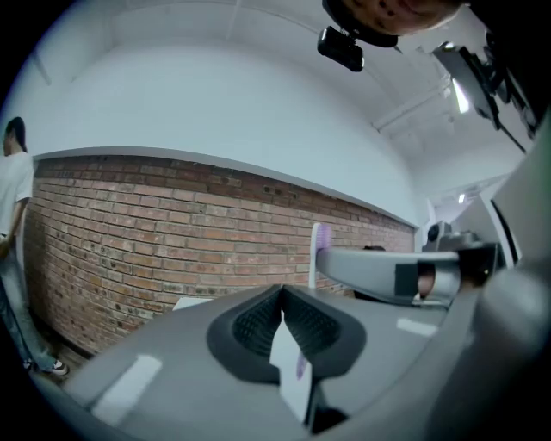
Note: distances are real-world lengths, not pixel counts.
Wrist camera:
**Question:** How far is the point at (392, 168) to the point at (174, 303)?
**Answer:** My estimate is 256.1 centimetres.

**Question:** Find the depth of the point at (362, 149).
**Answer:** It's 106.6 centimetres away.

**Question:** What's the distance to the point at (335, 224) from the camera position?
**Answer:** 90.5 centimetres, roughly.

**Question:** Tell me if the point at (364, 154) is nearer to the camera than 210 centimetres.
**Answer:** yes

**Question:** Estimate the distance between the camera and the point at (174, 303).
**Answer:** It's about 45.1 centimetres away.

